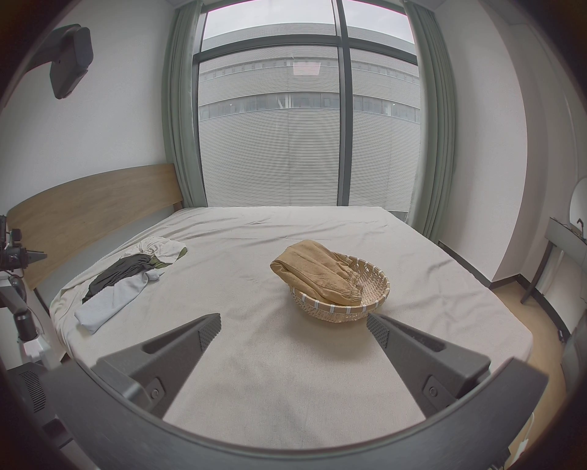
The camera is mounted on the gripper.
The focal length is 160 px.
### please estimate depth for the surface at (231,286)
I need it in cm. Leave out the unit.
47.8

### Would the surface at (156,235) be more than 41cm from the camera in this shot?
Yes.

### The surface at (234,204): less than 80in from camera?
Yes.

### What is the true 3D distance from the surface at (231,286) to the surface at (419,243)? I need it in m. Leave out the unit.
0.902

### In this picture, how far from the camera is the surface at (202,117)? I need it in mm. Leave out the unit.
1224

